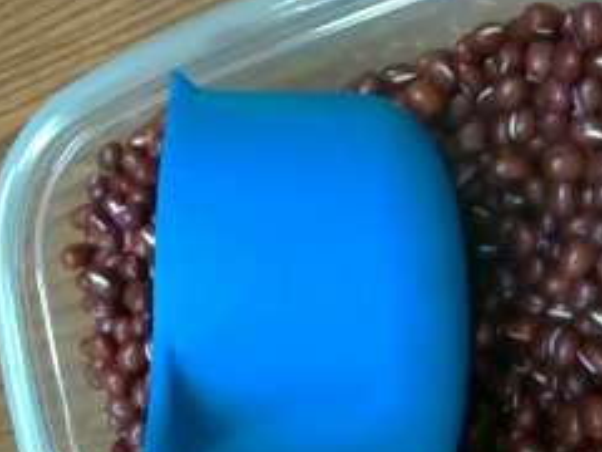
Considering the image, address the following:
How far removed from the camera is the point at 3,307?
0.585 ft

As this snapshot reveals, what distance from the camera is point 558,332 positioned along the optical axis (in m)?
0.163

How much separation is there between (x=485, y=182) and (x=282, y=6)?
0.053m

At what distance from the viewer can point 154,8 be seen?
24.8cm

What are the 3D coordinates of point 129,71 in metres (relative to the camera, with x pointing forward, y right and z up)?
(0.165, -0.036, 0.032)

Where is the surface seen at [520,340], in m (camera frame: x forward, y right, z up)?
(0.168, 0.042, -0.023)

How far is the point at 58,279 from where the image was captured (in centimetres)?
18.7

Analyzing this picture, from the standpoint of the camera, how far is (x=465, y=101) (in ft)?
0.554

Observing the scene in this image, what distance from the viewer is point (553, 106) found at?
0.161m

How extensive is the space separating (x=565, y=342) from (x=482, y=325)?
0.63 inches

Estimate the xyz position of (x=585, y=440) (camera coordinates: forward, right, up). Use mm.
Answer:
(157, 51, -39)

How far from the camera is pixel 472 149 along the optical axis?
16.8 cm

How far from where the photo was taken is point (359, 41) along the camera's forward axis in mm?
163

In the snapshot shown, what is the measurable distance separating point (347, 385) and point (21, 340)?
89 mm

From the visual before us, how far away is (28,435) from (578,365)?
0.376ft

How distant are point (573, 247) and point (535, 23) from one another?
42 millimetres

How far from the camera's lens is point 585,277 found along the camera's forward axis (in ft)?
0.527

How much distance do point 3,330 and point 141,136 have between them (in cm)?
5.4
